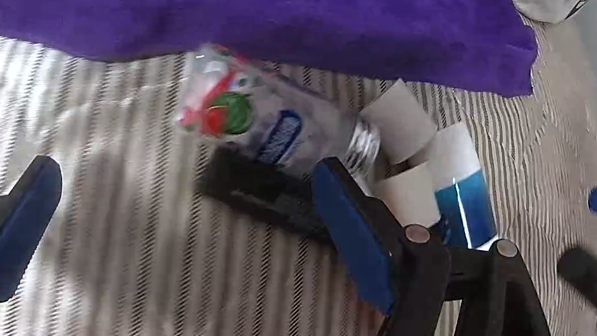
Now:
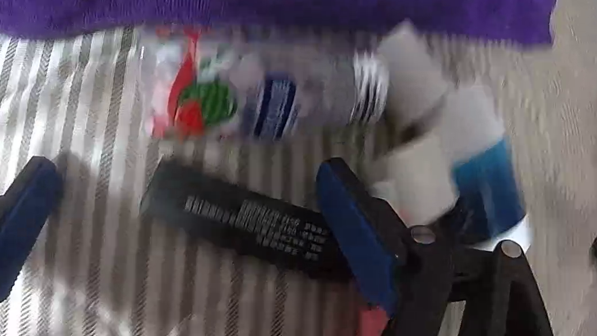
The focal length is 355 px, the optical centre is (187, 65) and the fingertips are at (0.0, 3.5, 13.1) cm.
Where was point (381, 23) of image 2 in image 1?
[386, 71]
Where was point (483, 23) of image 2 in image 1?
[471, 73]
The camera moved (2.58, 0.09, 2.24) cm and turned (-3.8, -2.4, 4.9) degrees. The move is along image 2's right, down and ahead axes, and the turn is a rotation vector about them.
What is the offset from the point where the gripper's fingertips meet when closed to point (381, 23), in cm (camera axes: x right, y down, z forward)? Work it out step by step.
Match in image 1: (386, 71)
Lens distortion: too large to triangulate
Depth ≈ 13.6 cm
Right of the camera ≈ 8.4 cm
Down from the camera ≈ -1.8 cm
From the fingertips = (right, down, depth) - fingertips = (8.4, -1.8, 13.6) - (0.0, 3.5, 13.1) = (8.4, -5.3, 0.5) cm
Would closing now pinch that exact spot? no
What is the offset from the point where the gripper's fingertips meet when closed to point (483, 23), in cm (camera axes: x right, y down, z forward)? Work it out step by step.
Match in image 1: (471, 73)
Lens distortion: too large to triangulate
Depth ≈ 13.6 cm
Right of the camera ≈ 15.4 cm
Down from the camera ≈ -2.2 cm
From the fingertips = (right, down, depth) - fingertips = (15.4, -2.2, 13.6) - (0.0, 3.5, 13.1) = (15.4, -5.7, 0.5) cm
Would closing now pinch that exact spot? no
